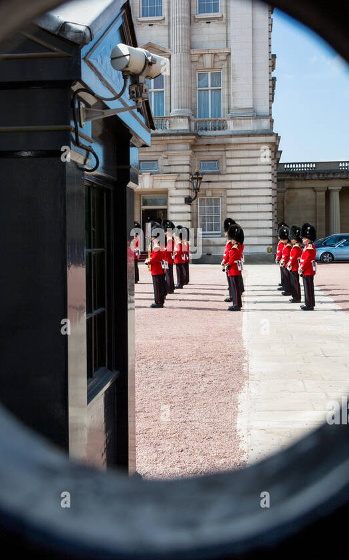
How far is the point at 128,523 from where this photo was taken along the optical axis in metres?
0.73

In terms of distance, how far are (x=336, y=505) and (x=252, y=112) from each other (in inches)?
1190

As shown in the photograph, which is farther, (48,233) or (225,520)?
(48,233)

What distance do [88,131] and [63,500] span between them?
219cm

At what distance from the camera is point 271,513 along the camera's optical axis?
26.8 inches

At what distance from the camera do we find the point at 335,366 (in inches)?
279

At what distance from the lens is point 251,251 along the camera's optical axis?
2981cm

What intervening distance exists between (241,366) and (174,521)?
21.9 feet

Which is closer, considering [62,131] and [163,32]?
[62,131]

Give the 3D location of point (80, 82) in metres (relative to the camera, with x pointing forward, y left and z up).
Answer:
(2.34, 0.37, 0.78)

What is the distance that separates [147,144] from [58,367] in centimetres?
211

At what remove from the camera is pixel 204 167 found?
98.4 ft

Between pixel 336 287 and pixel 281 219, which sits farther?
pixel 281 219

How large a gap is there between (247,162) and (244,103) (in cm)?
293

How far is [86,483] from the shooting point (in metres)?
0.82

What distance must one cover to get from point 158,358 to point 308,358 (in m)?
1.92

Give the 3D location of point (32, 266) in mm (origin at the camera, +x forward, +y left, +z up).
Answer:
(2377, 565, 55)

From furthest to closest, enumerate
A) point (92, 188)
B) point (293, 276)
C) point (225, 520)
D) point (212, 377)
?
1. point (293, 276)
2. point (212, 377)
3. point (92, 188)
4. point (225, 520)

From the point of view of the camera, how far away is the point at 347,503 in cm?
65

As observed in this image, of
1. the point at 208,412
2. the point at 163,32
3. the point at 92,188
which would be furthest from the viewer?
the point at 163,32

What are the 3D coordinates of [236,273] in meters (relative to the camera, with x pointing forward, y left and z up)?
(13.18, -1.36, 0.14)

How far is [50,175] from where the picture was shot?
2349 millimetres

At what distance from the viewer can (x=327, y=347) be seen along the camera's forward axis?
8.33m
